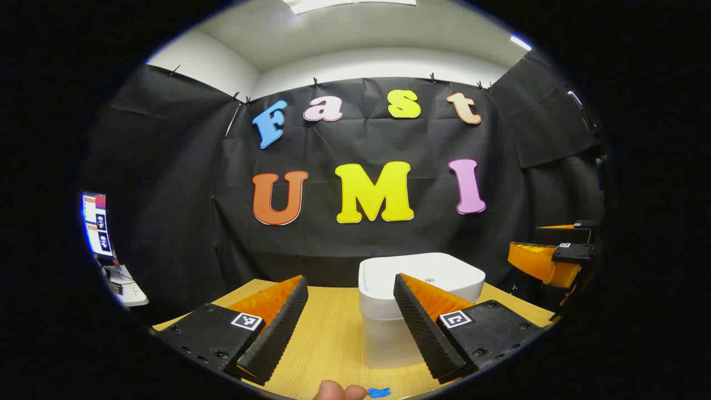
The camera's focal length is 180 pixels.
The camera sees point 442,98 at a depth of 80 cm.
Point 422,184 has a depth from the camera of 76 cm.
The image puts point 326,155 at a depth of 81 cm.
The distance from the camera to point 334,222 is 77 cm.
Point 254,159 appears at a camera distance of 82 cm.
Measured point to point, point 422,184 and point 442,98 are 67 cm apart.
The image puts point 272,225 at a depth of 78 cm.
